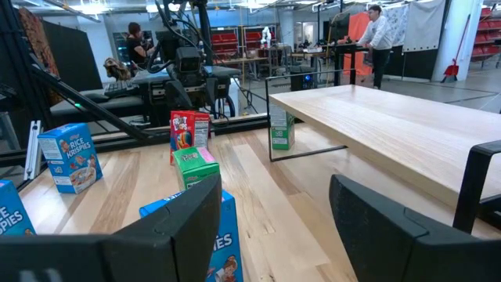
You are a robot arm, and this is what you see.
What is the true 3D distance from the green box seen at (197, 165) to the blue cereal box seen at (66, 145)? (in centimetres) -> Estimated: 32.2 centimetres.
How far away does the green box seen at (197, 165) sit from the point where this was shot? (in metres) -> That's 0.295 metres.
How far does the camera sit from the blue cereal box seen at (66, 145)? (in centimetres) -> Looks like 45.8 centimetres.
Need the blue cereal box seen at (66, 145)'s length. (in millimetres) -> Somewhere around 122 millimetres.
